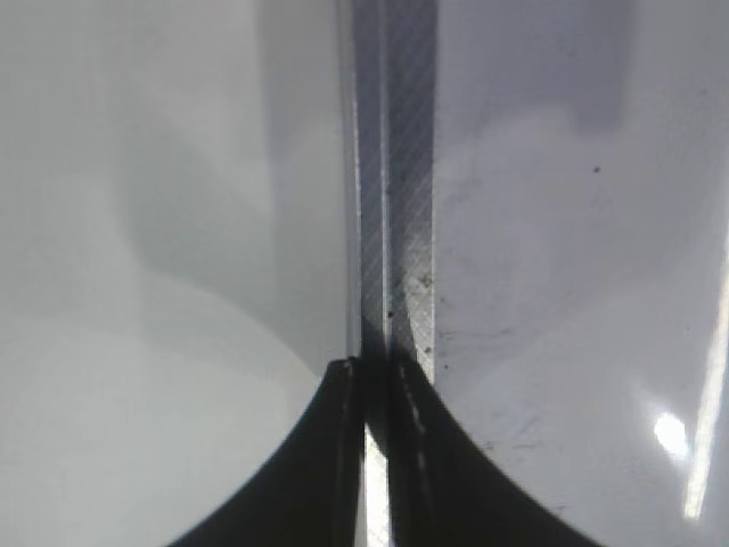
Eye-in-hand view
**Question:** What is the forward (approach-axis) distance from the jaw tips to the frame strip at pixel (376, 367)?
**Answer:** roughly 0.008 m

